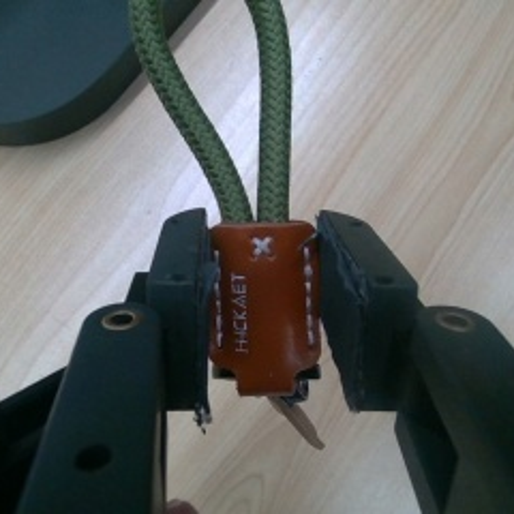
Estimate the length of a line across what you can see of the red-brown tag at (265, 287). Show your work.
Physical span: about 3.8 cm
Opposite edges: (265, 223), (265, 395)
Apparent span = 395 - 223 = 172 px
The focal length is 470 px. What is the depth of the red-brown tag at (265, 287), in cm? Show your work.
Depth = focal length * physical span / apparent span = 470 * 3.8 / 172 = 10.4 cm
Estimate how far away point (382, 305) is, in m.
0.08
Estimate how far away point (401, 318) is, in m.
0.08
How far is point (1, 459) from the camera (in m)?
0.06
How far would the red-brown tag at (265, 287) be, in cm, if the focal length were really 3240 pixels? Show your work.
Depth = focal length * physical span / apparent span = 3240 * 3.8 / 172 = 71.6 cm
